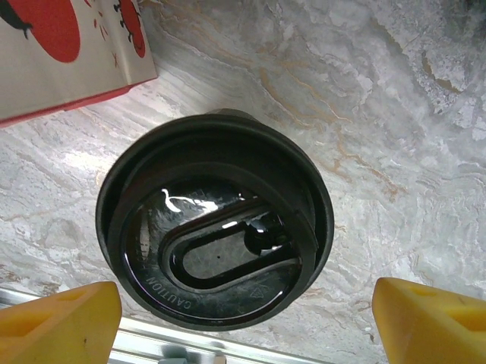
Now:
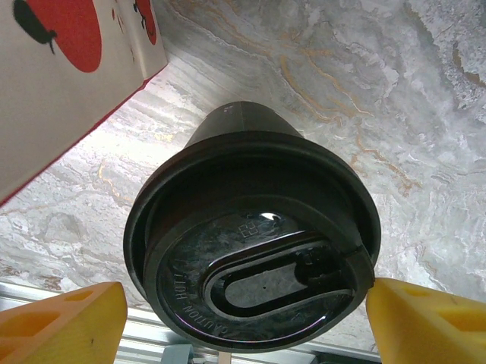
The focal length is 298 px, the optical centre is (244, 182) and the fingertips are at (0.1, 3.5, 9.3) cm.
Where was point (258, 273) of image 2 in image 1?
[211, 242]
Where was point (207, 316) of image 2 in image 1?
[170, 289]
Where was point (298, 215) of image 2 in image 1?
[240, 181]
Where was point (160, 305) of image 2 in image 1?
[125, 277]
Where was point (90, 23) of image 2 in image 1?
[69, 24]
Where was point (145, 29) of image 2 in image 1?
[132, 43]
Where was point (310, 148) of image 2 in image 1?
[255, 125]
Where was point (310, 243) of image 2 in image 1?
[254, 210]
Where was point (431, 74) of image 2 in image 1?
[404, 81]
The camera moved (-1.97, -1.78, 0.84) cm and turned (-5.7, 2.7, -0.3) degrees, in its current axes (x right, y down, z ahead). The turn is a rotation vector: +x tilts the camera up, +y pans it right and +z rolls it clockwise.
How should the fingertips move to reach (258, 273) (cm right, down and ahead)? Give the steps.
In image 1: (211, 242)
Lens distortion: small
Corrected for the turn = (211, 242) rotated by (5.7, -2.7, 0.3) degrees = (197, 212)
Shift in x = 197 - 258 = -61 px
Pixels from centre = 197 - 244 = -47 px
Depth = (focal length × move right - pixels from centre × move ahead) / shift = (298 × (-1.97) - (-47) × 0.84) / (-61) = (-587.06 - (-39.48)) / (-61) = -547.58 / (-61) = 9.0 cm
Right of the camera = (x - centre x) × depth / focal length = (258 - 244) × 9.0 / 298 = 0.4 cm
Down from the camera = (y - centre y) × depth / focal length = (273 - 182) × 9.0 / 298 = 2.7 cm
Offset = (right, down, depth) - fingertips = (0.4, 2.7, 9.0) - (0.1, 3.5, 9.3) = (0.3, -0.8, -0.3) cm
Between the fingers? yes
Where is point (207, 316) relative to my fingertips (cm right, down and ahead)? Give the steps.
In image 1: (170, 289)
Lens distortion: small
Corrected for the turn = (170, 289) rotated by (5.7, -2.7, 0.3) degrees = (157, 257)
Shift in y = 257 - 316 = -59 px
Pixels from centre = 257 - 182 = 75 px
Depth = (focal length × move down - pixels from centre × move ahead) / shift = (298 × (-1.78) - 75 × 0.84) / (-59) = (-530.44 - 63) / (-59) = -593.44 / (-59) = 10.1 cm
Right of the camera = (x - centre x) × depth / focal length = (207 - 244) × 10.1 / 298 = -1.3 cm
Down from the camera = (y - centre y) × depth / focal length = (316 - 182) × 10.1 / 298 = 4.5 cm
Offset = (right, down, depth) - fingertips = (-1.3, 4.5, 10.1) - (0.1, 3.5, 9.3) = (-1.4, 1.0, 0.8) cm
Between the fingers? maybe
